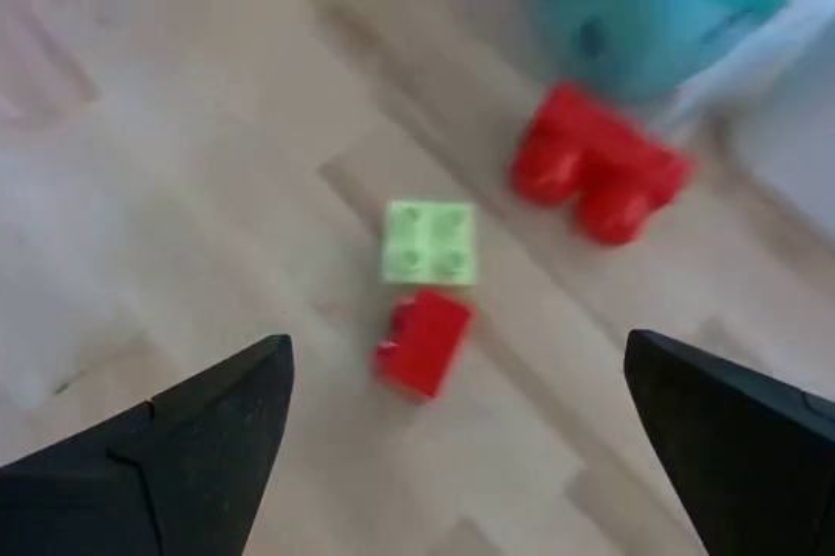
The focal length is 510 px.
Can you tell me whether moving the gripper 90 mm forward would bring its fingertips beyond the red block seen at x=415, y=355? Answer yes or no. yes
Which side of the gripper jaws is the red block seen at x=415, y=355 on in the image, right or left? left
From the green block seen at x=429, y=249, which vertical direction in the image leads to the red block seen at x=415, y=355? Say up or down. down
